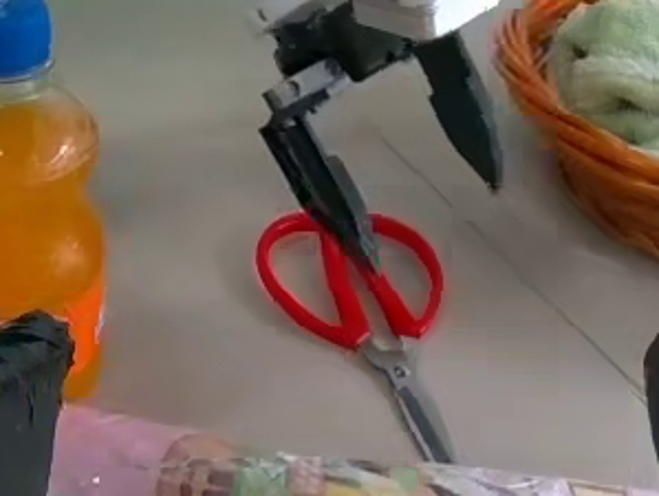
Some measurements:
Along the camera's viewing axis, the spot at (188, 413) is 13 inches out.
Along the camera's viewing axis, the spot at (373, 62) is 13 inches out.
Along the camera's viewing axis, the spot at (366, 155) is 19 inches out.
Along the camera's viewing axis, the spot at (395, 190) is 18 inches out.
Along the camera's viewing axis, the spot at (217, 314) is 15 inches out.
